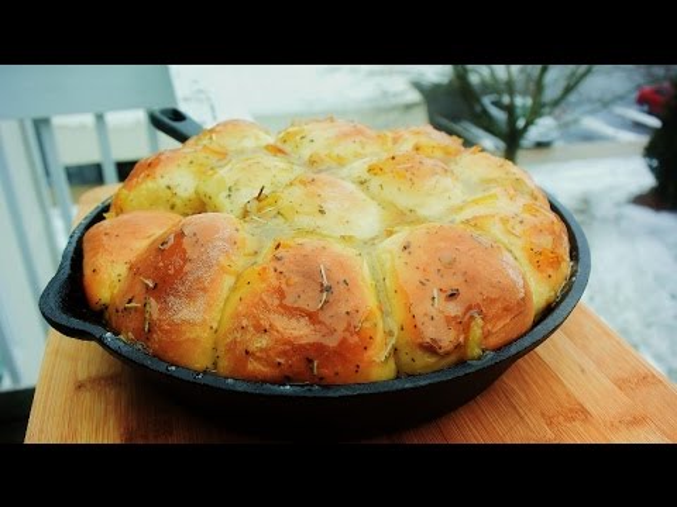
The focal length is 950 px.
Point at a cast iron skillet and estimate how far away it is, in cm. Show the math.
Location: (310, 399)
Edge pixels: (44, 314), (543, 340)
Apparent size = √((543 − 44)² + (340 − 314)²) = 500 px
True size ≈ 24.5 cm
Distance from the camera = focal length × true size ÷ apparent size = 950 × 24.5 ÷ 500 = 46.5 cm
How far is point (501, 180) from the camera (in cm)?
57.1
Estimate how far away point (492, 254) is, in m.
0.49
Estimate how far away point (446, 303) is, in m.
0.47
